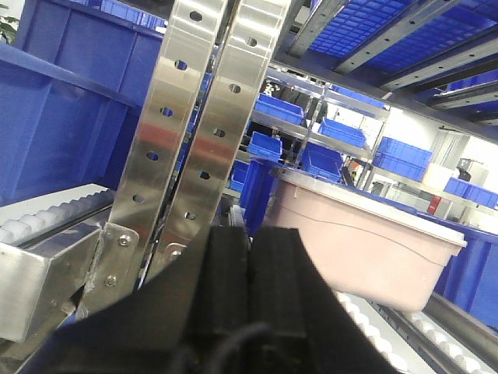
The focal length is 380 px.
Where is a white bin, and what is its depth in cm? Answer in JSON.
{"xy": [374, 251], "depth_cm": 56.4}
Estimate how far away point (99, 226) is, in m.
0.41
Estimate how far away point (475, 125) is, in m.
1.08
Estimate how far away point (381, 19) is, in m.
0.76
